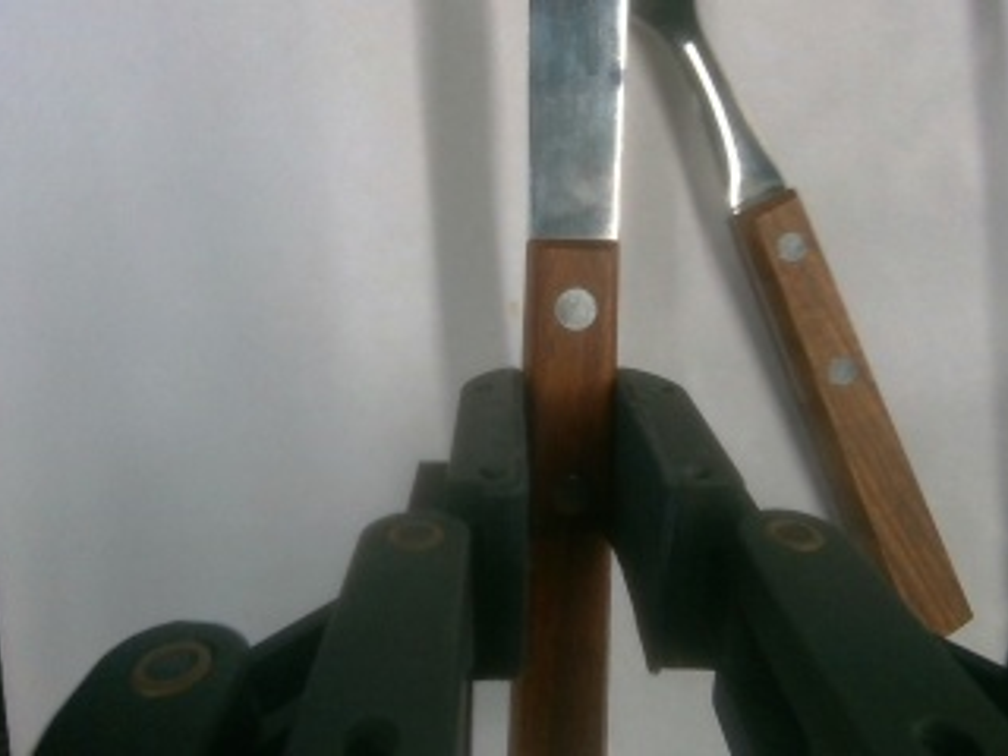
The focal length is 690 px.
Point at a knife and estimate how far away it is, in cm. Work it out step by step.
Position in the image: (565, 332)
Edge pixels: (527, 376), (612, 379)
Apparent size = sqrt((612 - 527)**2 + (379 - 376)**2) = 85 px
Physical size ~ 1.1 cm
Distance from the camera = focal length * physical size / apparent size = 690 * 1.1 / 85 = 8.9 cm
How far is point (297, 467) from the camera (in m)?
0.139
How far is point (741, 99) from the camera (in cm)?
14.7
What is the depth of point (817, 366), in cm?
13.7
